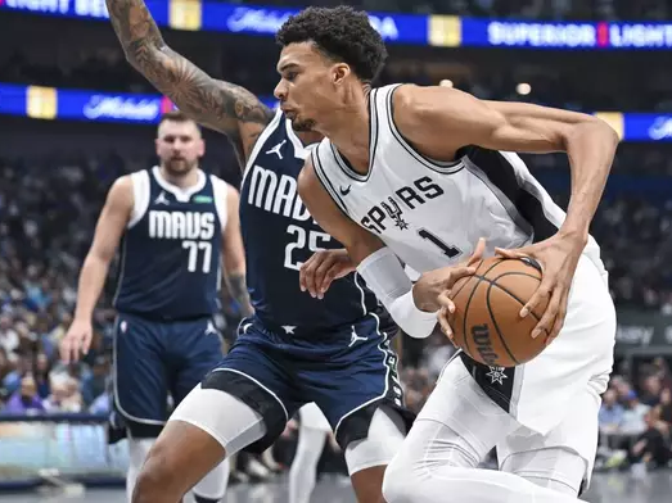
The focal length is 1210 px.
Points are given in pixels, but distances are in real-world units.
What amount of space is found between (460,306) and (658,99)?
25.7 meters

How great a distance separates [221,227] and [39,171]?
19056mm

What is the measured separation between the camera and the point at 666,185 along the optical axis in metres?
27.9

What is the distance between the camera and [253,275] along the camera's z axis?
4.70 metres

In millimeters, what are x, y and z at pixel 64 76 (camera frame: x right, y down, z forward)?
(-5522, -3573, 24851)

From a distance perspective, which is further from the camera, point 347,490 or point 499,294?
point 347,490

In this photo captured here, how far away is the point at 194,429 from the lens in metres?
4.22

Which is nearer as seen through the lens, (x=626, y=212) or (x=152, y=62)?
(x=152, y=62)

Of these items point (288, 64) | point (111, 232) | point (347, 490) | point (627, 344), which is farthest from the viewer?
point (627, 344)

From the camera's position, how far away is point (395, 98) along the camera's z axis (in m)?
3.65

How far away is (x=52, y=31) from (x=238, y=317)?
12699mm

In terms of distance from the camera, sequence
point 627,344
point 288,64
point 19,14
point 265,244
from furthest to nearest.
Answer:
point 19,14 → point 627,344 → point 265,244 → point 288,64

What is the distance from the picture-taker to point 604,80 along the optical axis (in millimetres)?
29235

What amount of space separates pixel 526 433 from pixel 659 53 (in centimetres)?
2578

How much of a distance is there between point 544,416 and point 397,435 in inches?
37.6

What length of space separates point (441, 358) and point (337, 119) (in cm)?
1315

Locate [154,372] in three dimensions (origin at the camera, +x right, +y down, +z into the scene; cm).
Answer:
(-92, 61, 616)

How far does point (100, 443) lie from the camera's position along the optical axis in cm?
1116

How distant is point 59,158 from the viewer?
25.4m

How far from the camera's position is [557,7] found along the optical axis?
28.6m

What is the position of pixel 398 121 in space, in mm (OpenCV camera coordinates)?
(186, -386, 3590)

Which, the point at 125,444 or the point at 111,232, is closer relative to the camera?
the point at 111,232

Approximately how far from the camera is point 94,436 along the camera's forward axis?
36.5ft
